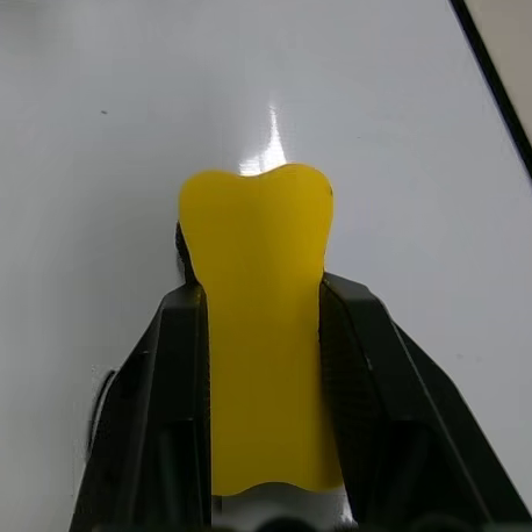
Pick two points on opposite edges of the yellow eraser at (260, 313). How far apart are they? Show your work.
True size ≈ 6.1 cm
Edge pixels: (254, 175), (269, 482)
Size in the image = sqrt((269 - 254)^2 + (482 - 175)^2) = 307 px
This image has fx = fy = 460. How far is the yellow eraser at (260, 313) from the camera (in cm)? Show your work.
Distance = focal length * true size / size in the image = 460 * 6.1 / 307 = 9.1 cm
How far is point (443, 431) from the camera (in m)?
0.06
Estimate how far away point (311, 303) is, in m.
0.09
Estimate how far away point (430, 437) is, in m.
0.06
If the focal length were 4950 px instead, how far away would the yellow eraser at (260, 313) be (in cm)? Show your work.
Distance = focal length * true size / size in the image = 4950 * 6.1 / 307 = 98.4 cm
